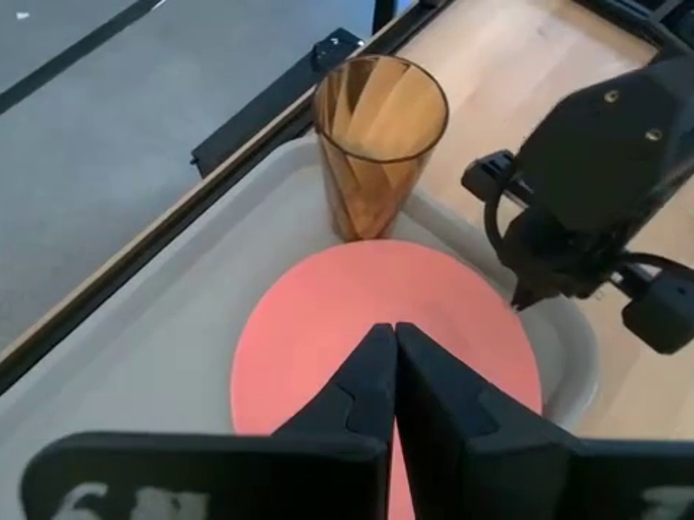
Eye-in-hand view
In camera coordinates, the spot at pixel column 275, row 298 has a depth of 0.4 m.
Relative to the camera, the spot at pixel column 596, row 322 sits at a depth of 0.4 m.
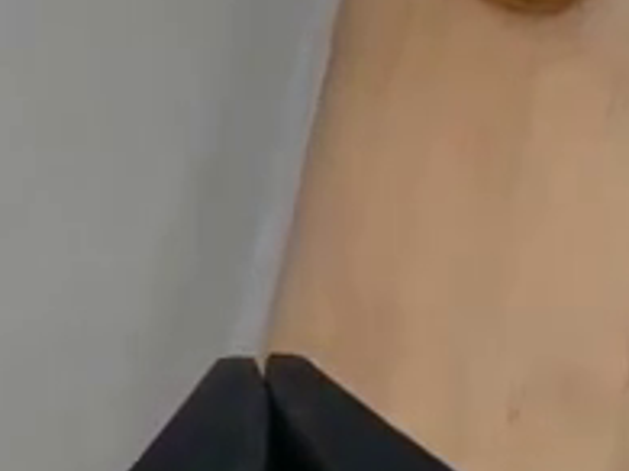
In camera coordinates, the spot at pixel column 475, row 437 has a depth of 0.3 m.
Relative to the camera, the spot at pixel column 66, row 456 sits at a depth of 0.3 m.
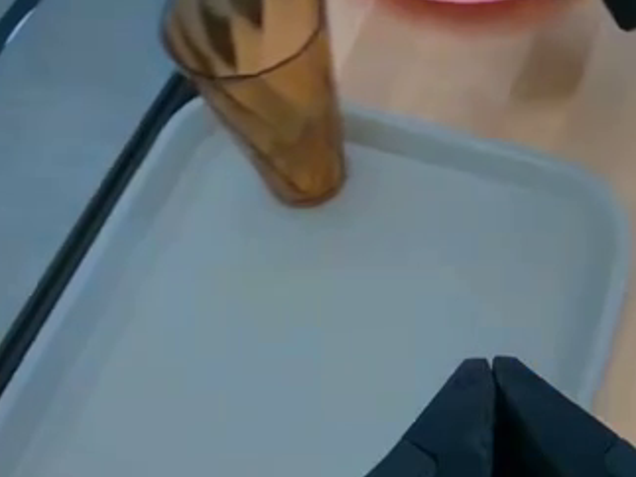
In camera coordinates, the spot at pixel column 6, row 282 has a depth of 1.5 m.
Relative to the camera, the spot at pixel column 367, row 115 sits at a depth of 0.5 m.
